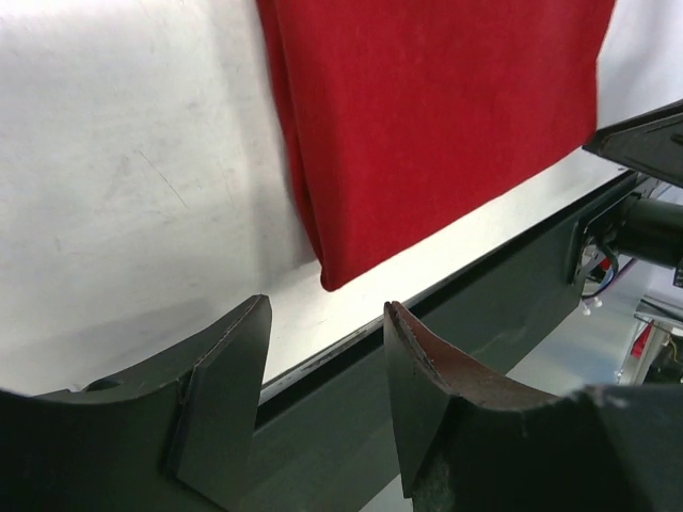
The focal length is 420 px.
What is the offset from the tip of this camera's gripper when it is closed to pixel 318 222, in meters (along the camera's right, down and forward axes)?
(-0.003, -0.032, 0.010)

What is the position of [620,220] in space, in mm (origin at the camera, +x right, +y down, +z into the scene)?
(279, -40, 411)

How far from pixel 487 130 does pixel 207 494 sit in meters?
0.19

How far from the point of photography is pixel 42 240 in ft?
0.37

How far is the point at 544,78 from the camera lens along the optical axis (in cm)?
22.4

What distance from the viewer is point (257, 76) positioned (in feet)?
0.44

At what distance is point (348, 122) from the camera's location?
147 millimetres

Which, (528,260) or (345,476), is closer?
(345,476)

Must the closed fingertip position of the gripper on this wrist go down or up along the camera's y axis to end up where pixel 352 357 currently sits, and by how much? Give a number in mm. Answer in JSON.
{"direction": "down", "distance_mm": 36}

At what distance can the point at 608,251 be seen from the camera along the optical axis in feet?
1.37

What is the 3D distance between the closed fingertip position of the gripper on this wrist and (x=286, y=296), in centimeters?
3.3

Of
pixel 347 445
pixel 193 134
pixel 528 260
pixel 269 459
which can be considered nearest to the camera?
pixel 193 134

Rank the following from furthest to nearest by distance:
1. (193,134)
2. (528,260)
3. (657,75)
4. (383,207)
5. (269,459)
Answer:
(657,75)
(528,260)
(269,459)
(383,207)
(193,134)

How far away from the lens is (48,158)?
106 millimetres

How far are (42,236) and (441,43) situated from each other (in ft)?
0.51

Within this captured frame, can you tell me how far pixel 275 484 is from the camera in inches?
8.66

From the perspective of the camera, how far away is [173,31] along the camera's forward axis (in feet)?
0.38

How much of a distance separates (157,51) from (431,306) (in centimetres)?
20.1

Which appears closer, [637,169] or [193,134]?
[193,134]

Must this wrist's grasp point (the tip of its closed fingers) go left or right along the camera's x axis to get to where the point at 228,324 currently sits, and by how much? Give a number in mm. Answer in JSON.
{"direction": "left", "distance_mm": 25}

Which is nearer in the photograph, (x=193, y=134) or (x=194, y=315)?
(x=193, y=134)

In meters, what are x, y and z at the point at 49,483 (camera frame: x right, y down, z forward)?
(-0.031, 0.024, 0.044)

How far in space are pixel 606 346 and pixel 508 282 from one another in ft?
1.47

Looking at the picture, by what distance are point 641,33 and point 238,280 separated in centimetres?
36.1

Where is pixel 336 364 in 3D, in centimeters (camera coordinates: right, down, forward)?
(-0.1, 5.5, 22.2)

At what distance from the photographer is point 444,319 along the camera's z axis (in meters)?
0.28

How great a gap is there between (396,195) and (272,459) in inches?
5.69
